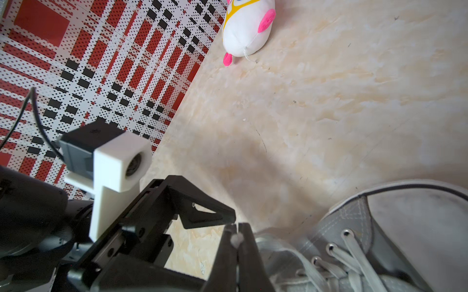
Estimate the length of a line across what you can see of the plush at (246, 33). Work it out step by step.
Real size ≈ 9.2 cm
Opposite edges: (222, 33), (269, 33)
Size in pixels = 269 - 222 = 47 px
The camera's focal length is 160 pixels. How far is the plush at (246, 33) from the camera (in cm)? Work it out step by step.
Depth = focal length × real size / size in pixels = 160 × 9.2 / 47 = 31.3 cm
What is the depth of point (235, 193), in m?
0.27
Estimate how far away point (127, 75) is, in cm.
50.1
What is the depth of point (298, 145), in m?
0.22
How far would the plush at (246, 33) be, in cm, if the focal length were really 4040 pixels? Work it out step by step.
Depth = focal length × real size / size in pixels = 4040 × 9.2 / 47 = 790.8 cm
